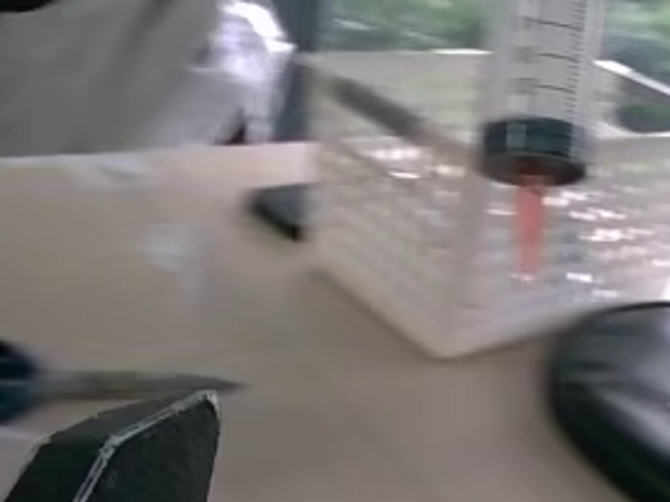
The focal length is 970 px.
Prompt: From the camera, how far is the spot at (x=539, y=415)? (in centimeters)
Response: 48.0 centimeters.

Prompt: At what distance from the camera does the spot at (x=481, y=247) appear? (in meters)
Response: 0.496 meters.

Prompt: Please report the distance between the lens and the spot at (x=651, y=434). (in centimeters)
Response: 43.4 centimeters.

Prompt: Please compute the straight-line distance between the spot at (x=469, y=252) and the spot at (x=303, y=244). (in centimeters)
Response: 17.0 centimeters.

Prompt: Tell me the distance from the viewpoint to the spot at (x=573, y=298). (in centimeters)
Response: 56.0 centimeters.

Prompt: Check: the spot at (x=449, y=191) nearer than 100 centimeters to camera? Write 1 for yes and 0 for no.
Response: 1

